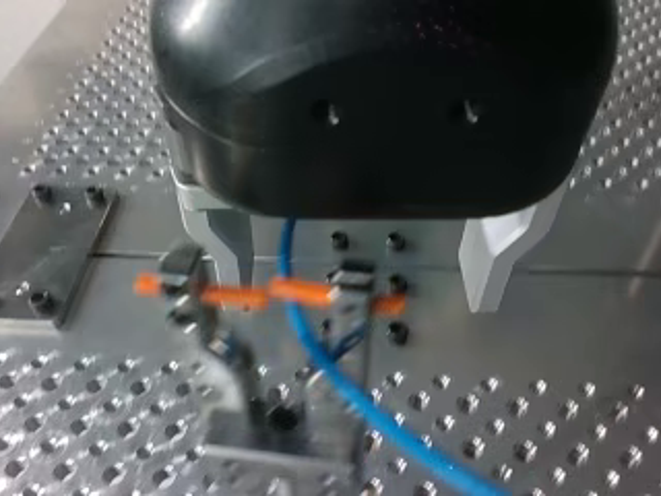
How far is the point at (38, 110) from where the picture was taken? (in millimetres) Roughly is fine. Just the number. 429
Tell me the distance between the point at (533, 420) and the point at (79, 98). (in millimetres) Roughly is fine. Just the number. 361
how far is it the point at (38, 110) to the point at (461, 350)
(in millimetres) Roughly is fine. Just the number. 329
